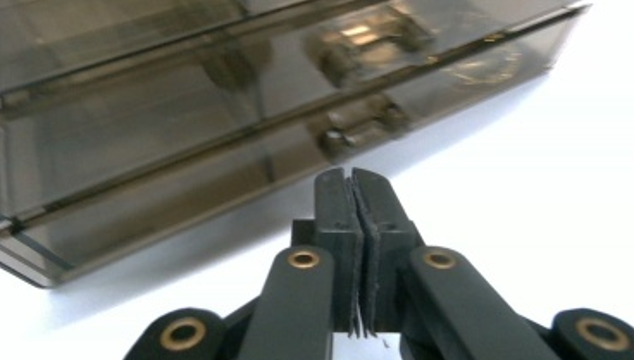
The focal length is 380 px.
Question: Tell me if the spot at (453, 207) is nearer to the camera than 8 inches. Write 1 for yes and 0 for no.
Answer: 1

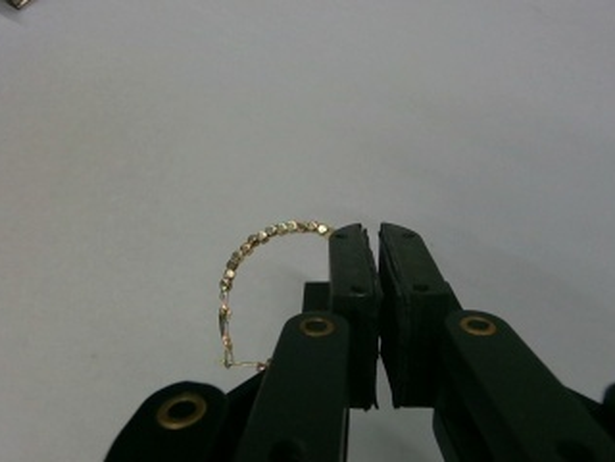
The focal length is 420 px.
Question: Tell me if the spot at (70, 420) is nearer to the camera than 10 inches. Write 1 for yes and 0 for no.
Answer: 1

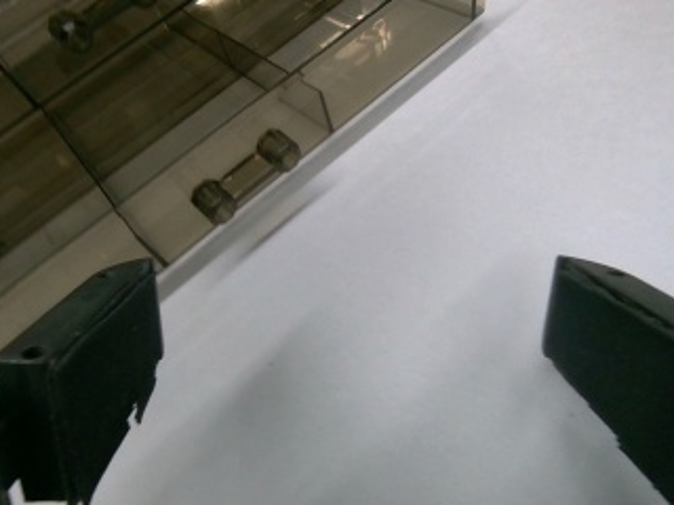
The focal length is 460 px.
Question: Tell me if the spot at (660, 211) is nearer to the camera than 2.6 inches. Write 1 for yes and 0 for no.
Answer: 0

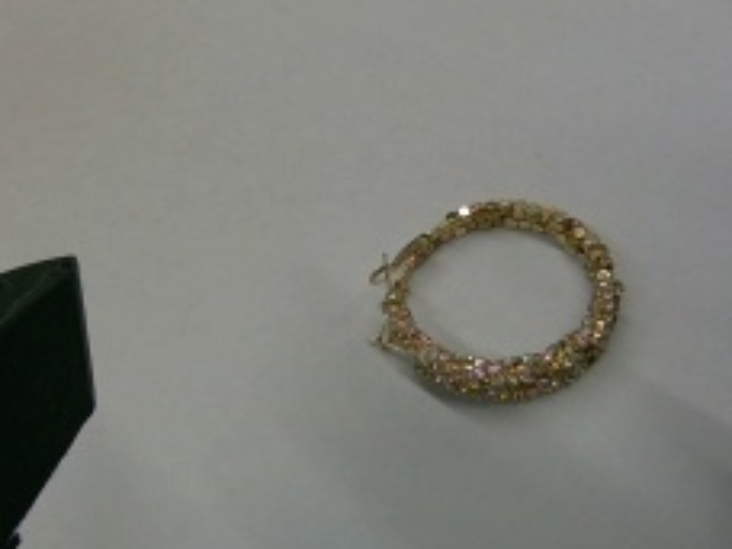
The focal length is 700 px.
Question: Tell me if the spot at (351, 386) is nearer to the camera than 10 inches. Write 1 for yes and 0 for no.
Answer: 1

